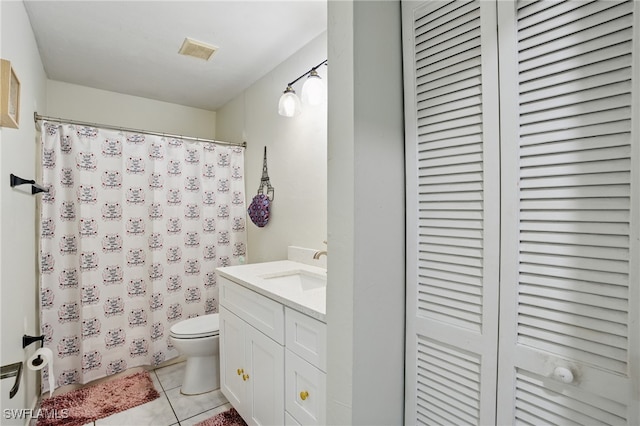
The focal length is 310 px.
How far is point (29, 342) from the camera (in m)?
1.654
